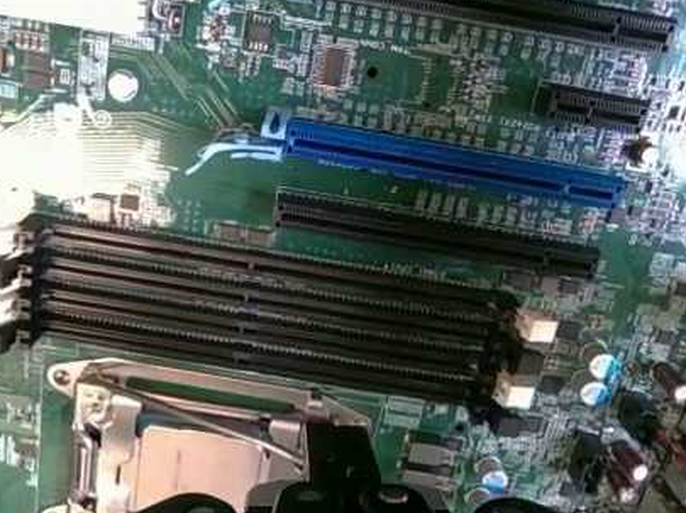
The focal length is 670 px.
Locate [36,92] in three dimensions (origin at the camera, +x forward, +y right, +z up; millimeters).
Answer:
(173, -83, 45)

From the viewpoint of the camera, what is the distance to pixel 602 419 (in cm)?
21.6

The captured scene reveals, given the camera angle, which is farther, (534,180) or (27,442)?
(27,442)

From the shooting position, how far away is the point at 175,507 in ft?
0.320

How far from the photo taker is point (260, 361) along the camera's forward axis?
19.8 cm

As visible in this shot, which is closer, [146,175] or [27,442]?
[146,175]

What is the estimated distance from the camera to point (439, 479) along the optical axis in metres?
0.222

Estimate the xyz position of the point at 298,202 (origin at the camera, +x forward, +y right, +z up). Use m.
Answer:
(0.178, -0.012, 0.015)

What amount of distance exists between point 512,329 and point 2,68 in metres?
0.154

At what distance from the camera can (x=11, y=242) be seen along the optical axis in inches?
6.75

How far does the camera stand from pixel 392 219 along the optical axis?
0.182m

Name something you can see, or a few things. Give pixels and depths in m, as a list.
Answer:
- green motherboard (422, 82): 0.178 m
- cpu (199, 474): 0.208 m
- open metal-framed socket (97, 424): 0.207 m

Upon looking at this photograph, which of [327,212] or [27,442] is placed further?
[27,442]

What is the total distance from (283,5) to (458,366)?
4.47 inches

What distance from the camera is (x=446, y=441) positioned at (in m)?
0.216

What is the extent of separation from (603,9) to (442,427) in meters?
0.128

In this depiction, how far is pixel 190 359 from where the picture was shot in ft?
0.654
